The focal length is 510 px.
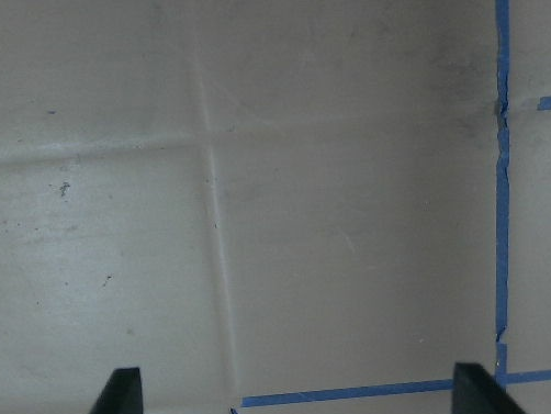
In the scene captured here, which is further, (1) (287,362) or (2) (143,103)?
(1) (287,362)

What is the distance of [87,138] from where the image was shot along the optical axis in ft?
1.28

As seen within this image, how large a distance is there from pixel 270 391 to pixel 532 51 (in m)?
0.35

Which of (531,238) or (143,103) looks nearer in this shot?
(143,103)

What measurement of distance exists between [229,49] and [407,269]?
227mm

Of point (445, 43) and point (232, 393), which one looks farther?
point (232, 393)

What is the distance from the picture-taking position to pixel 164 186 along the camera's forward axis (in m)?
0.40

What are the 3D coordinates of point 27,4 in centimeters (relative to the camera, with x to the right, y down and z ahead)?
(-18.4, -15.0, 36.8)

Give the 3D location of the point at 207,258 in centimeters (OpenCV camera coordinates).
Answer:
(-5.5, 4.2, 41.8)

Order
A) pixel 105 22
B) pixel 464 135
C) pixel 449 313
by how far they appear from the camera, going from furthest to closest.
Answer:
pixel 449 313, pixel 464 135, pixel 105 22

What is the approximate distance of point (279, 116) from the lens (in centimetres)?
39.3

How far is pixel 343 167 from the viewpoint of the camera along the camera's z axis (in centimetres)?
40.4

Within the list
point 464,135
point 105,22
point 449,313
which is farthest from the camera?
point 449,313

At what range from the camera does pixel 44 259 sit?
0.41 m

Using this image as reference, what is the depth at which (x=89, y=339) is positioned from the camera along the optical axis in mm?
430

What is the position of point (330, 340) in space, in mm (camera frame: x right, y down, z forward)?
(47, 114, 438)

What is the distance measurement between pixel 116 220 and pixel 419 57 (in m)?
0.27

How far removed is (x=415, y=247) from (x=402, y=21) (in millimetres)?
177

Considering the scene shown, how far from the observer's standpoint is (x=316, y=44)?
38.2cm

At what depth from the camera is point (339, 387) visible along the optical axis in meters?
0.45

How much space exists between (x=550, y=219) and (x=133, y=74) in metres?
0.35

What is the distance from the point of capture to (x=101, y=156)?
39.5 cm

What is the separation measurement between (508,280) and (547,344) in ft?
0.23
